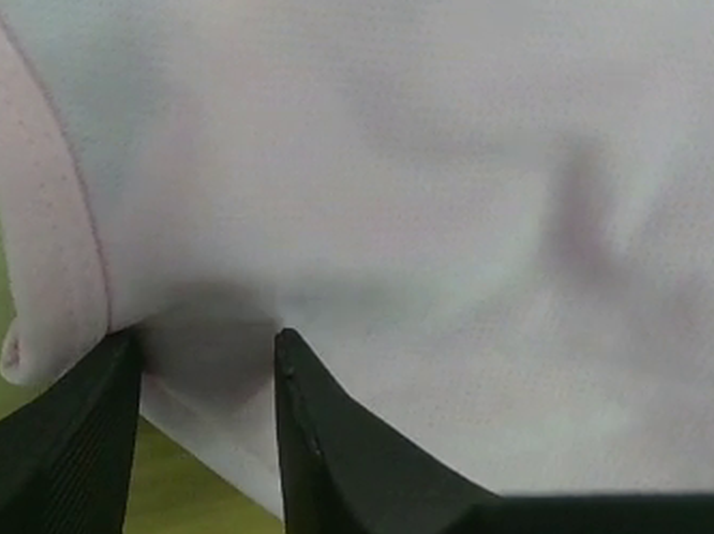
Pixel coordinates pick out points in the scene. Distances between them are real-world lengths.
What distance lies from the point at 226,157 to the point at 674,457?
0.119 m

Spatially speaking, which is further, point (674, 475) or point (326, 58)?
point (674, 475)

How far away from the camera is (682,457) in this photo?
7.54 inches

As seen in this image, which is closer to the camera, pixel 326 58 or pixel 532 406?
pixel 326 58

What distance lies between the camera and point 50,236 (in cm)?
13.6

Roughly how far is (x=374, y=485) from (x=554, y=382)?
0.101 meters

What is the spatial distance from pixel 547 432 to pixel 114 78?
4.42 inches

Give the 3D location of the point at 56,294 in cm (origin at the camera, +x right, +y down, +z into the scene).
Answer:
(-5.2, 0.5, 14.1)

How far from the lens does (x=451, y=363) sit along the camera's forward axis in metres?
0.168

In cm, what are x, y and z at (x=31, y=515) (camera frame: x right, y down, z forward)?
(-2.8, 2.2, 7.1)

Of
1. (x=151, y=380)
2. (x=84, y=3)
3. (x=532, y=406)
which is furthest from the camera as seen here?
(x=532, y=406)

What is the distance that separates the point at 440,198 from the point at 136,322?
58 millimetres

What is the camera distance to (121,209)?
13.7 cm

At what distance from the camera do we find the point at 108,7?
12.3cm

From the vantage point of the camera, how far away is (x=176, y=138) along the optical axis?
5.27 inches

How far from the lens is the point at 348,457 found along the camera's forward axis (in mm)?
89

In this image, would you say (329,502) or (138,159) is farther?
(138,159)

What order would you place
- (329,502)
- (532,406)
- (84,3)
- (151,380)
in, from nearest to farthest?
(329,502) → (84,3) → (151,380) → (532,406)

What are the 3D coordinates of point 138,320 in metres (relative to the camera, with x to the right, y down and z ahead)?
(-0.040, 0.010, 0.148)

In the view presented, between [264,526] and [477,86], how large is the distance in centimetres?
9.8

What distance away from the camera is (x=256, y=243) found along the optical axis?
0.471ft

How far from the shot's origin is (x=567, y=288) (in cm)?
16.5
